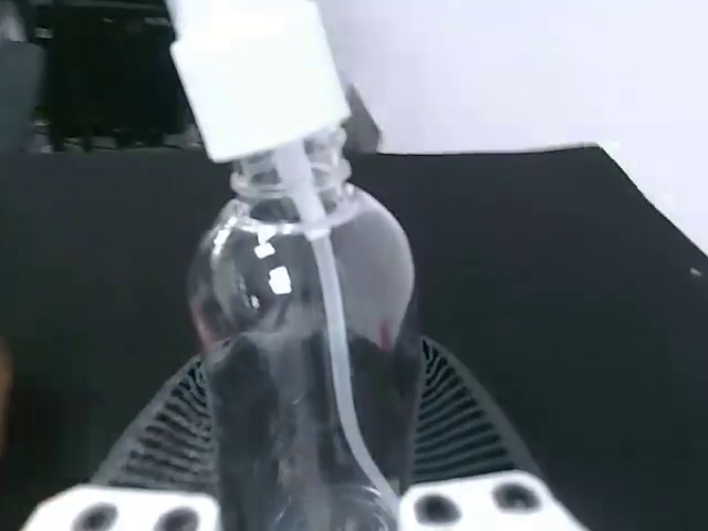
<question>What is the distance between the camera and the point at (174, 277)? Give it in metres.</question>
<answer>0.284</answer>
<question>Depth estimate for the point at (55, 271), please. Give it in metres.</question>
<answer>0.280</answer>
<question>Estimate the true distance between the point at (164, 288) and the point at (58, 437). Give it in metres.</question>
<answer>0.089</answer>
<question>Estimate how far from the lens the point at (132, 476) is. Give it in metres.</question>
<answer>0.083</answer>
<question>Distance of the point at (290, 485) from the lens? Give it in metres.</question>
<answer>0.102</answer>
